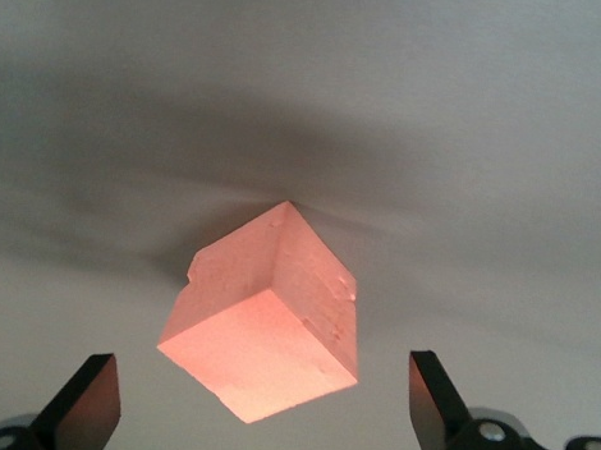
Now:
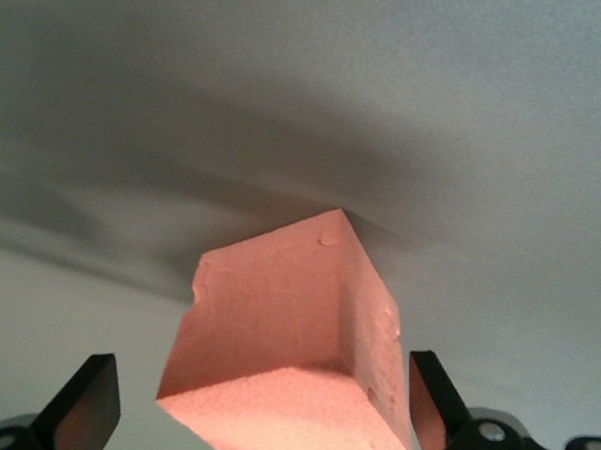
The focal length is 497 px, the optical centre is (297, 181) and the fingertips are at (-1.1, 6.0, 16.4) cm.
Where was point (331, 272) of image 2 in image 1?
[275, 242]
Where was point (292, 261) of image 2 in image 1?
[251, 241]
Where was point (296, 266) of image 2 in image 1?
[253, 244]
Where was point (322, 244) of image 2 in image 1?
[272, 226]
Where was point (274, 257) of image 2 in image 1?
[241, 242]
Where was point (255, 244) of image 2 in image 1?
[230, 237]
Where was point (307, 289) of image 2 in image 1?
[259, 254]
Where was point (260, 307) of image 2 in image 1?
[226, 272]
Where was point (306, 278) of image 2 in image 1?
[260, 248]
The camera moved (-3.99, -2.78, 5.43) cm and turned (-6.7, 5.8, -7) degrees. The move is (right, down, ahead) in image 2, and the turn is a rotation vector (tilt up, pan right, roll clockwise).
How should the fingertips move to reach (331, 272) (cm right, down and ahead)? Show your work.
In image 1: (275, 242)
Lens distortion: small
Corrected for the turn = (275, 242) rotated by (6.7, -5.8, 7) degrees = (221, 178)
Parallax in x = 221 - 331 = -110 px
Pixels from centre = 221 - 297 = -76 px
Depth = (focal length * move right - pixels from centre * move ahead) / parallax = (497 * (-3.99) - (-76) * 5.43) / (-110) = (-1983.03 - (-412.68)) / (-110) = -1570.35 / (-110) = 14.3 cm
Right of the camera = (x - centre x) * depth / focal length = (331 - 297) * 14.3 / 497 = 1.0 cm
Down from the camera = (y - centre y) * depth / focal length = (272 - 181) * 14.3 / 497 = 2.6 cm
From the fingertips = (right, down, depth) - fingertips = (1.0, 2.6, 14.3) - (-1.1, 6.0, 16.4) = (2.1, -3.4, -2.1) cm
Between the fingers? no
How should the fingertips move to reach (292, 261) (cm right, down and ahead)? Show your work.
In image 1: (251, 241)
Lens distortion: small
Corrected for the turn = (251, 241) rotated by (6.7, -5.8, 7) degrees = (197, 174)
Parallax in x = 197 - 292 = -95 px
Pixels from centre = 197 - 297 = -100 px
Depth = (focal length * move right - pixels from centre * move ahead) / parallax = (497 * (-3.99) - (-100) * 5.43) / (-95) = (-1983.03 - (-543)) / (-95) = -1440.03 / (-95) = 15.2 cm
Right of the camera = (x - centre x) * depth / focal length = (292 - 297) * 15.2 / 497 = -0.2 cm
Down from the camera = (y - centre y) * depth / focal length = (261 - 181) * 15.2 / 497 = 2.4 cm
From the fingertips = (right, down, depth) - fingertips = (-0.2, 2.4, 15.2) - (-1.1, 6.0, 16.4) = (0.9, -3.6, -1.2) cm
Between the fingers? no
